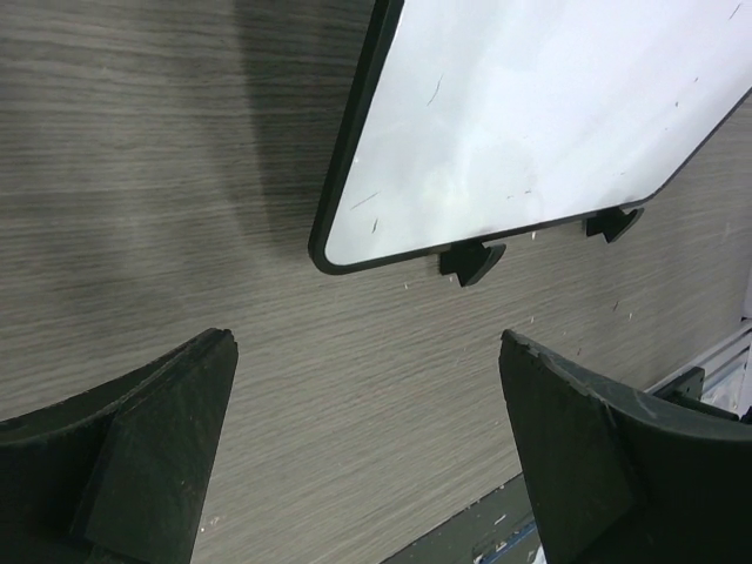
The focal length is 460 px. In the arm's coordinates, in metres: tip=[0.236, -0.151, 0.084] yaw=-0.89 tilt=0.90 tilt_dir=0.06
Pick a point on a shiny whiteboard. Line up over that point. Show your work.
Shiny whiteboard: at (521, 114)
Spot straight below the gripper: (274, 301)
Gap right in the picture: about 0.075 m
Gap up in the picture: about 0.078 m
Picture right, in the arm's axes = (cos(yaw), sin(yaw)) = (cos(-0.89), sin(-0.89)) = (0.629, -0.777)
Picture up, in the arm's axes = (-sin(yaw), cos(yaw)) = (0.777, 0.629)
Move = gap right * picture right + gap up * picture up = 0.075 * (0.629, -0.777) + 0.078 * (0.777, 0.629) = (0.108, -0.009) m
Target = tip + move = (0.236, -0.151) + (0.108, -0.009) = (0.344, -0.160) m
Length of the move = sqrt(0.108^2 + (-0.009)^2) = 0.108 m
Already lined up (within 0.02 m)? 0.108 >= 0.02, so no
